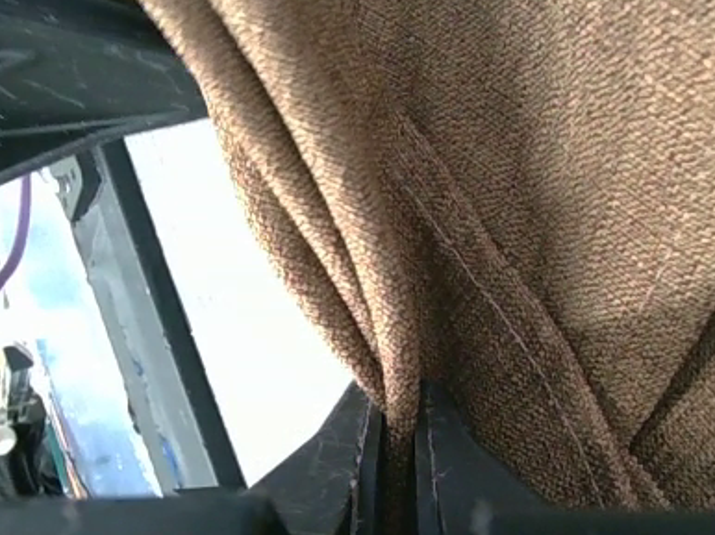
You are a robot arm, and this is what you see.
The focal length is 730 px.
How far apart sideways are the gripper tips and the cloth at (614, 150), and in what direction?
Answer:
0.031 meters to the right
